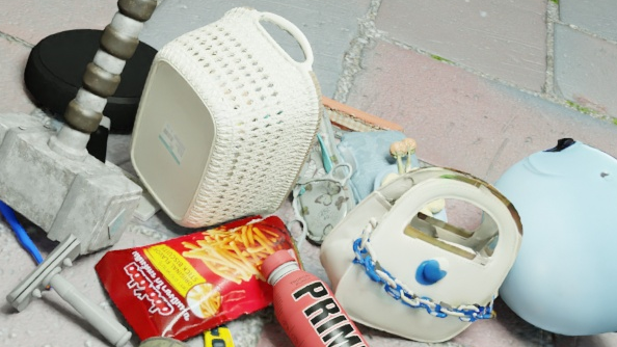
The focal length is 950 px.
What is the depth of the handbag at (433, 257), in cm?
101.8
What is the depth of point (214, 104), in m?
1.001
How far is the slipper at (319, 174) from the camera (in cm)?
120.0
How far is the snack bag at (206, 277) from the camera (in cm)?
102.2
